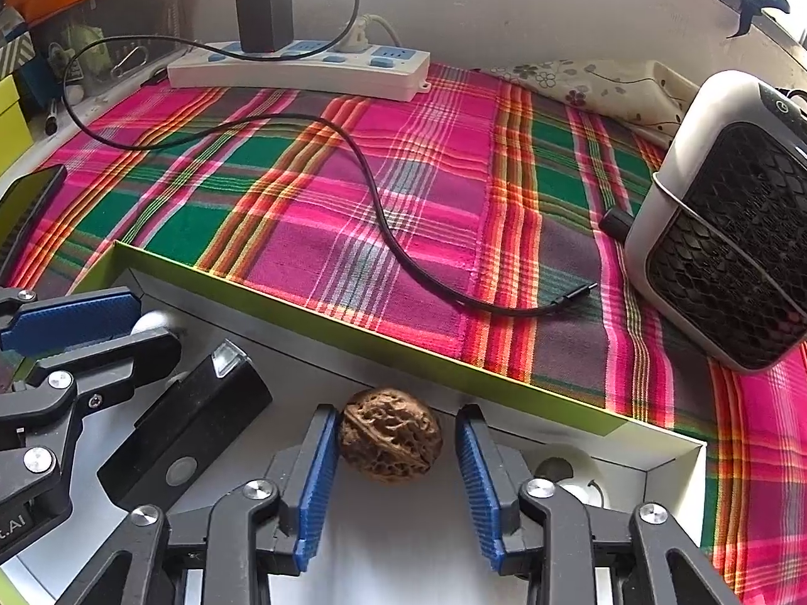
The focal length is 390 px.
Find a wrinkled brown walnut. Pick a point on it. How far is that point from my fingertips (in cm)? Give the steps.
Where the fingertips would meet: pixel (397, 424), depth ≈ 12.9 cm
Wrinkled brown walnut: pixel (391, 436), depth ≈ 10.1 cm
Forward = object depth - fingertip depth = 10.1 - 12.9 = -2.8 cm
Right of the fingertips ≈ -0.2 cm
Down from the fingertips ≈ -0.5 cm
Distance = sqrt(forward^2 + right^2 + down^2) = sqrt((-2.8)^2 + (-0.2)^2 + (-0.5)^2) = 2.9 cm
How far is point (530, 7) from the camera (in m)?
0.289
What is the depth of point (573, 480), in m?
0.101
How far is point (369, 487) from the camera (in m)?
0.119
